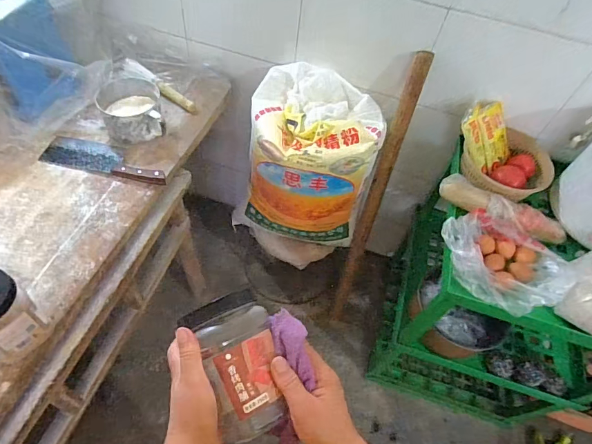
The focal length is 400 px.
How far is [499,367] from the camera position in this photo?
1064 mm

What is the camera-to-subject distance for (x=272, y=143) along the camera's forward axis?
1.007 metres

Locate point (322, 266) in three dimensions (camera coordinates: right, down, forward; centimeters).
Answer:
(9.9, 16.6, 149.1)

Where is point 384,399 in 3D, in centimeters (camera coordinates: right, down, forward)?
(30.6, 61.7, 138.6)

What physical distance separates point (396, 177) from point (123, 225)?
0.876 meters

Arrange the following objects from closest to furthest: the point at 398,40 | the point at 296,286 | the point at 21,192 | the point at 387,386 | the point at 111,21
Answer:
the point at 21,192 → the point at 398,40 → the point at 111,21 → the point at 387,386 → the point at 296,286

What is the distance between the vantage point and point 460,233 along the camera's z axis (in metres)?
0.832

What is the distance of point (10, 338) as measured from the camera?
58.8cm

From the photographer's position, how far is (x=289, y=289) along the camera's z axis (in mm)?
1573

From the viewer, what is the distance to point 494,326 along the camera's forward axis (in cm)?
108.9

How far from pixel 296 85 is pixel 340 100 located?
5.03 inches

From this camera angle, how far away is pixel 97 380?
0.863m

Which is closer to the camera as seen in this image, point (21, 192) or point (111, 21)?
point (21, 192)

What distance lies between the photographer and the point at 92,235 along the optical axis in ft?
2.642

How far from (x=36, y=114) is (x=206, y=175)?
61.0cm

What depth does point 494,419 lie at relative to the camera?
1.316 m

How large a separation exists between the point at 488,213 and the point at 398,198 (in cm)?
47.8

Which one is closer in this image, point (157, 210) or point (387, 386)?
point (157, 210)

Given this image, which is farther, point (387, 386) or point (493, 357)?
point (387, 386)

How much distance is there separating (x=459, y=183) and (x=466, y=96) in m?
0.296

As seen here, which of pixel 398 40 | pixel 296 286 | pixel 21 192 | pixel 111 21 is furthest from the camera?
pixel 296 286

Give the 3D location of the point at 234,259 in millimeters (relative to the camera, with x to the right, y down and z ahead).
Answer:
(-248, 150, 1588)

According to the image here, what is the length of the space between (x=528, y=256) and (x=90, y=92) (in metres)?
1.098
